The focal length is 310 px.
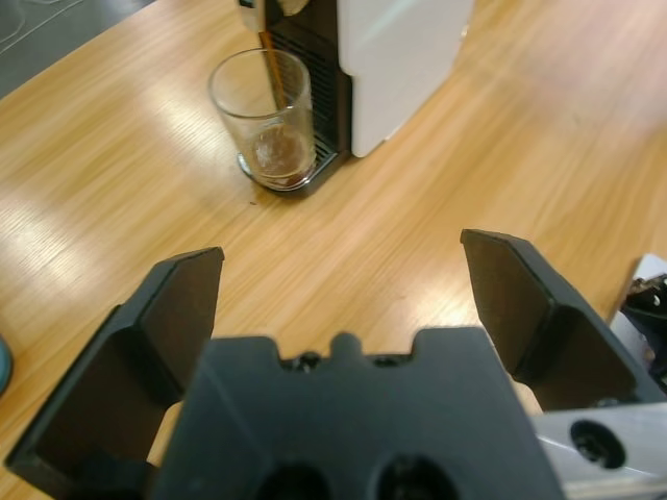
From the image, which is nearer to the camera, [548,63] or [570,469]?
[570,469]

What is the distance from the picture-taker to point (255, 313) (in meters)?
0.27

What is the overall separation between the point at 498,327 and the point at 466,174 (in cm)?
27.3

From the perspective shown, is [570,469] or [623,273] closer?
[570,469]

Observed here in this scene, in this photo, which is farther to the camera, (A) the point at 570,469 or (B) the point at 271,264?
(B) the point at 271,264

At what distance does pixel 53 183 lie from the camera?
32.4 cm

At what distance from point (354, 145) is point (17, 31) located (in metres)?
2.63

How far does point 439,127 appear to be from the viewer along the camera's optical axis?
1.149 feet

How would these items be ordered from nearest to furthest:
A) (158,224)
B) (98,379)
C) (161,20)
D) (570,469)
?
1. (570,469)
2. (98,379)
3. (158,224)
4. (161,20)

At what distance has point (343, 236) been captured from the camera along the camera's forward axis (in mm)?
300

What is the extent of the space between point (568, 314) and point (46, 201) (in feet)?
1.45

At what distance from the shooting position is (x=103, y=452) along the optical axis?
0.208 feet

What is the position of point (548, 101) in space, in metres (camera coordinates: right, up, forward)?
(0.249, 0.201, 0.365)

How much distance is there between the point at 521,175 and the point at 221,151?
323 mm

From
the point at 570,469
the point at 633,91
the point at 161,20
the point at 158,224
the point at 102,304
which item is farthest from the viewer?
the point at 161,20

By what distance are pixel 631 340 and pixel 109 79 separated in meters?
0.62

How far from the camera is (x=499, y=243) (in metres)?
0.10

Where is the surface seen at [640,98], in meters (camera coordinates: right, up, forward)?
(0.374, 0.214, 0.370)

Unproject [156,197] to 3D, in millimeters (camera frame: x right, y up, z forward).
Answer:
(-189, 75, 318)

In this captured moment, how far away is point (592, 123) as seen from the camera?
35.3 cm

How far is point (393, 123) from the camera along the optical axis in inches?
13.07

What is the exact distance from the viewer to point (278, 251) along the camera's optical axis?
0.966 feet

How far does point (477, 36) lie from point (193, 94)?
1.234ft
